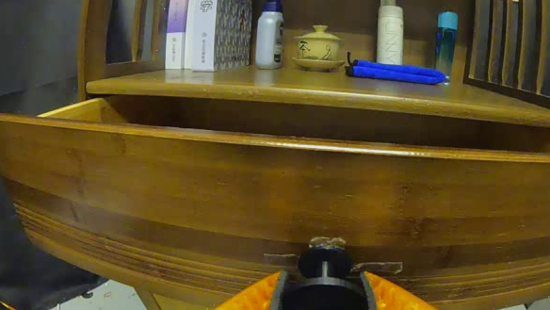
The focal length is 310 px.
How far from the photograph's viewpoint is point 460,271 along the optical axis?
13.6 centimetres

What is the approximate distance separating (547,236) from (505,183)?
61 millimetres

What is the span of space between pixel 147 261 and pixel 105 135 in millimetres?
87

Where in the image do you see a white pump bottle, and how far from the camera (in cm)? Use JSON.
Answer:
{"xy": [390, 24], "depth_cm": 43.4}

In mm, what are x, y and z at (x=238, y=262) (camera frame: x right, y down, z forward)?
(-21, 65, 154)

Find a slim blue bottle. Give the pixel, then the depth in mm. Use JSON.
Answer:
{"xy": [446, 37], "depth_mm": 411}

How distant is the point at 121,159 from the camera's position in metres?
0.148

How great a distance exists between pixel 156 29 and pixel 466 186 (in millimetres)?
443

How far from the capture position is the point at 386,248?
13.8cm

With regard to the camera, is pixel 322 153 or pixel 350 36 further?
pixel 350 36

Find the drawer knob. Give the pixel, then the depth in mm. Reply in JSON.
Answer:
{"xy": [324, 298], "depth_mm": 111}

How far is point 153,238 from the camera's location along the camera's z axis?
16.0 cm

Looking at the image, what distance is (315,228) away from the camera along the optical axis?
0.140 meters

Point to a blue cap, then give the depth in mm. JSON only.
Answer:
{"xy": [273, 4], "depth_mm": 419}

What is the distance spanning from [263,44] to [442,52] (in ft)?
0.967

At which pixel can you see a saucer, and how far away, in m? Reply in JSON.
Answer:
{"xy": [318, 66], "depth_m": 0.449}

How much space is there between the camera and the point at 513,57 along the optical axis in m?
0.333

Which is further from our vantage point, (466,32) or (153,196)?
(466,32)

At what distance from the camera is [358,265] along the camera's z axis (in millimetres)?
142

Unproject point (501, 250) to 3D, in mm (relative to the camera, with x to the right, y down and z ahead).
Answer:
(120, 62, 127)

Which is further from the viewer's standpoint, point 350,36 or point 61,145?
point 350,36

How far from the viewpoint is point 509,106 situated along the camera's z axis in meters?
0.238

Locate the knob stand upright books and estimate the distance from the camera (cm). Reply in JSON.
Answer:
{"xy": [211, 1], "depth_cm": 35.6}
